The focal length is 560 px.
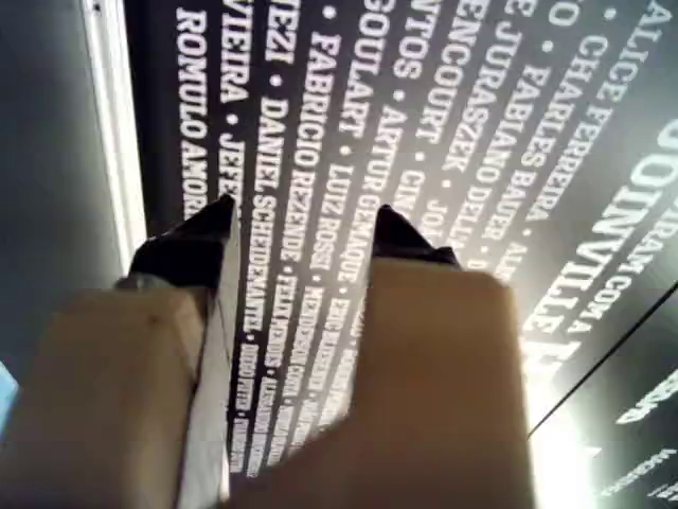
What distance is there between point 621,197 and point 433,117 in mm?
280

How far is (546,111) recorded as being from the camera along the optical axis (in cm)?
60.9

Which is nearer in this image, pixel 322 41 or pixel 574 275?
pixel 322 41

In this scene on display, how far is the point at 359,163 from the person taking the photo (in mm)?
669

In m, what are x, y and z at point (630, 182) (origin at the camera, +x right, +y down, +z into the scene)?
(0.388, -0.098, 0.681)

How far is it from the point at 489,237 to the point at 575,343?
1.083ft

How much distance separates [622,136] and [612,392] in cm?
63.8

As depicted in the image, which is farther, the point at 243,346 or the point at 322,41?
the point at 243,346

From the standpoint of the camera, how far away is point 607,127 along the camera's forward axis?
62.2cm

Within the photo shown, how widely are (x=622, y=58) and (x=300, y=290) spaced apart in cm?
51.0

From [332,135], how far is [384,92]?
0.254 feet

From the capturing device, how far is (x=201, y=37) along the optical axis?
553 mm

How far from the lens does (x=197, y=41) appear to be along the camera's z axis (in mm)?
556

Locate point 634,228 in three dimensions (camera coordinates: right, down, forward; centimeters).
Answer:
(42.6, -4.6, 74.1)

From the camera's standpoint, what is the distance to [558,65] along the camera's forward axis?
56.7 cm

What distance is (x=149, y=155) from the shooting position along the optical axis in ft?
2.182

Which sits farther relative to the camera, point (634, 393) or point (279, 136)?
point (634, 393)

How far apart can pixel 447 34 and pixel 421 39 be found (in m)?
0.026

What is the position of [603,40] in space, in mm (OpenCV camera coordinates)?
(284, -219, 546)

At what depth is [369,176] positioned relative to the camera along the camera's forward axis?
0.684m

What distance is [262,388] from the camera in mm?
1093
